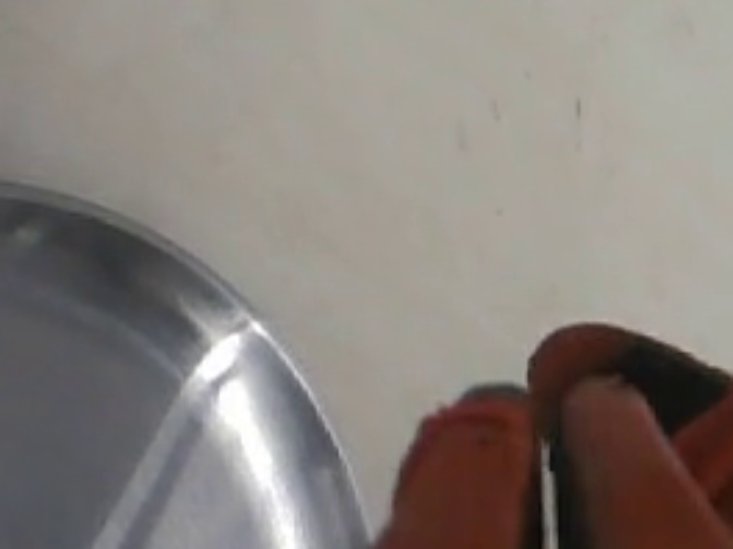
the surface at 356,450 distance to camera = 44.9 centimeters
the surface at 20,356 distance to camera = 35.9 centimeters
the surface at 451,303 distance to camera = 49.7 centimeters
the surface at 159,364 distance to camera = 38.7 centimeters
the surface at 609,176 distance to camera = 59.8 centimeters
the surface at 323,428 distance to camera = 41.4 centimeters
